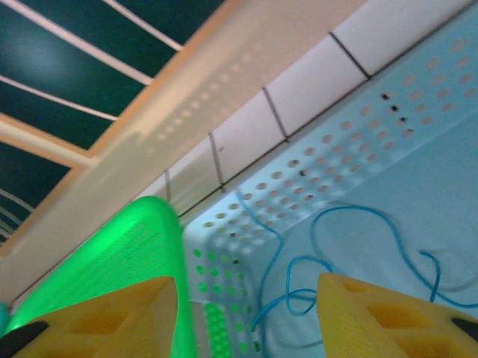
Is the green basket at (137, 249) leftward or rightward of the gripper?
left
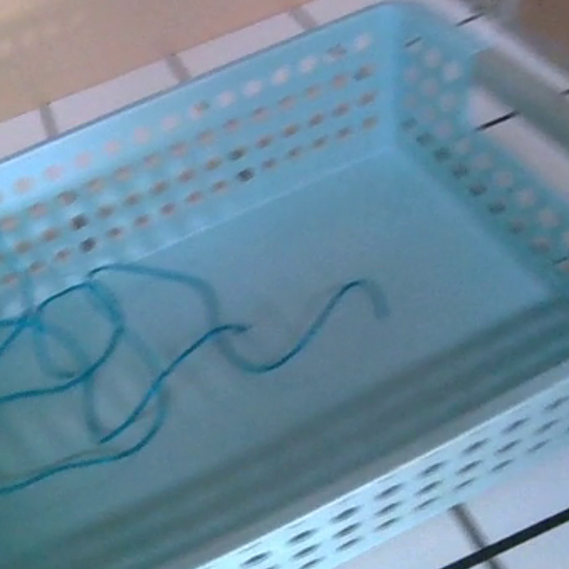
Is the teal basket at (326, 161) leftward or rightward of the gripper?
right
